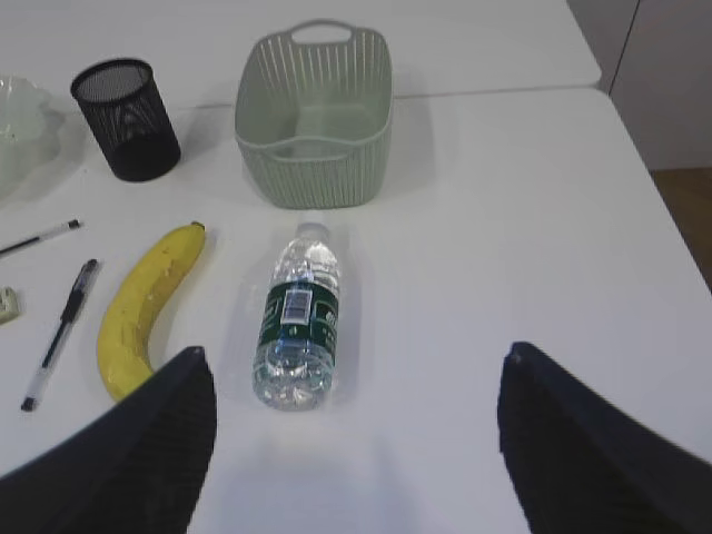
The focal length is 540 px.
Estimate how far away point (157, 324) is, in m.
0.487
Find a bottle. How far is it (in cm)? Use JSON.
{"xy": [293, 369], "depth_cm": 38.9}
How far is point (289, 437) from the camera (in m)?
0.412
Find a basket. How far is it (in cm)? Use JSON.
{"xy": [315, 100], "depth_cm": 67.2}
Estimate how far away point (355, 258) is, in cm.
52.2
